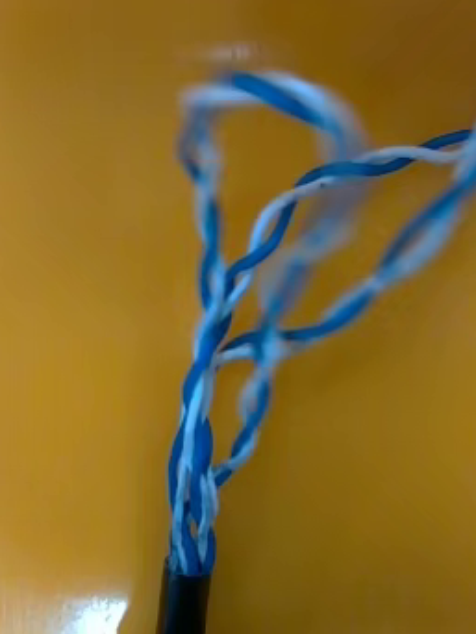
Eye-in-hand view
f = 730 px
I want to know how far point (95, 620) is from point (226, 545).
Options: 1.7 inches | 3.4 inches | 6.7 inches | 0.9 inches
0.9 inches
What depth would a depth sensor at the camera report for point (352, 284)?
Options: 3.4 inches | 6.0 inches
3.4 inches
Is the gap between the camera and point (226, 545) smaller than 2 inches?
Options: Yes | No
No
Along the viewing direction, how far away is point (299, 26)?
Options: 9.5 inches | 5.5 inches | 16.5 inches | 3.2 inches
3.2 inches
